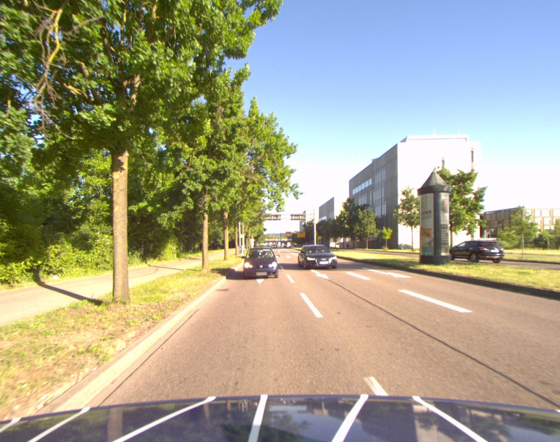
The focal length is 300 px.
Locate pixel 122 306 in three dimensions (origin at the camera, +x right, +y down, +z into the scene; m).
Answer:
(-3.55, 1.91, 6.31)

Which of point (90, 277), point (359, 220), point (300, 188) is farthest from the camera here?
point (359, 220)

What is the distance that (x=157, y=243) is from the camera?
21.7 m

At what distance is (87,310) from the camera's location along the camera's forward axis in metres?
6.96

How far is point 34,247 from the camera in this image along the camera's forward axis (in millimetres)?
9443

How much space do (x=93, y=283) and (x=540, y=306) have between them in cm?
1472

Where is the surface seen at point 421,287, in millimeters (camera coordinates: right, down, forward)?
(5075, 2409, 10817)

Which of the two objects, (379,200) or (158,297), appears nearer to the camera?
(158,297)

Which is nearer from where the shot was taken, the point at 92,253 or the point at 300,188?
the point at 92,253

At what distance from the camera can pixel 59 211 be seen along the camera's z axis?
49.3 feet

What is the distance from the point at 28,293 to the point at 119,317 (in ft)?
17.7

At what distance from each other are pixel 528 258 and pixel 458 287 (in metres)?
25.6

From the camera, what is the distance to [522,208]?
27.3m

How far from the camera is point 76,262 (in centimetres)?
1248

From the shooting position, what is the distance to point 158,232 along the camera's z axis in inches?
874

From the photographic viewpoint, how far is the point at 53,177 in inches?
289

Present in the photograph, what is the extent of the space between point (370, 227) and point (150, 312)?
210 feet

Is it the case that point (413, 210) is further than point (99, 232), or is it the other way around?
point (413, 210)

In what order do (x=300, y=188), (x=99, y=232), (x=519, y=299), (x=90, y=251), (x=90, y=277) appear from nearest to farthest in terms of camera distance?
(x=519, y=299) → (x=90, y=277) → (x=90, y=251) → (x=99, y=232) → (x=300, y=188)

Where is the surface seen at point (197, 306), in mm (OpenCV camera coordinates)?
(-2296, 2367, 7886)

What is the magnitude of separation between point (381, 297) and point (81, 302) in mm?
8688

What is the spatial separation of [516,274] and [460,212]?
24.8 meters

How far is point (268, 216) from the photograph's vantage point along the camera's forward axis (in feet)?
149
